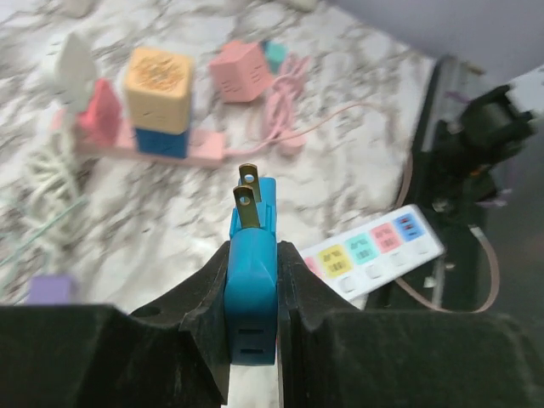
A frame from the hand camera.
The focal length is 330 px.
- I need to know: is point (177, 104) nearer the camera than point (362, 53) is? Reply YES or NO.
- YES
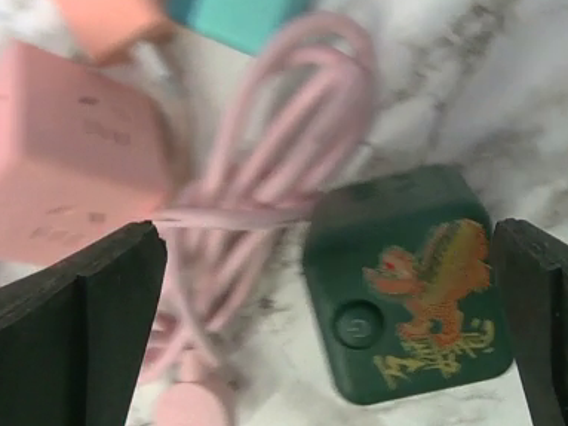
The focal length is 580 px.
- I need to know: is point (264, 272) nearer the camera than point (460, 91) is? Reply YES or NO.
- NO
